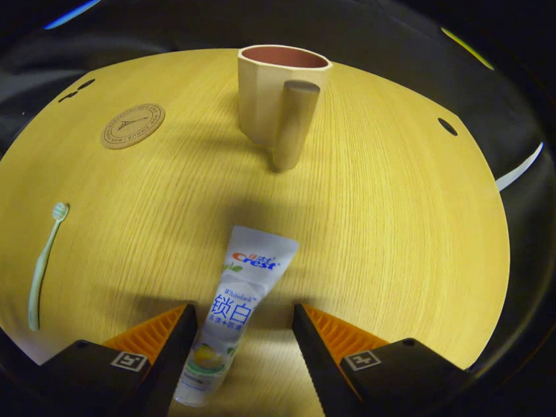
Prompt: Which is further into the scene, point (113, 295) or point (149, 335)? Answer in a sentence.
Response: Point (113, 295) is more distant.

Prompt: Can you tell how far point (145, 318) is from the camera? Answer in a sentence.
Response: It's 119 mm away.

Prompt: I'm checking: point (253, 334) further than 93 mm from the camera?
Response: Yes

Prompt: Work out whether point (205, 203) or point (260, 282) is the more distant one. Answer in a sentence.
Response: Point (205, 203) is further.

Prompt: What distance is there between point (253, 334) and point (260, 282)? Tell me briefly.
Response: Straight line: 47 mm.

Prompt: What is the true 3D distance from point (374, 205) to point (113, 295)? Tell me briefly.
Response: About 253 mm.

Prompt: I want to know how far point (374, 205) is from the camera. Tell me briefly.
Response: Around 190 mm.

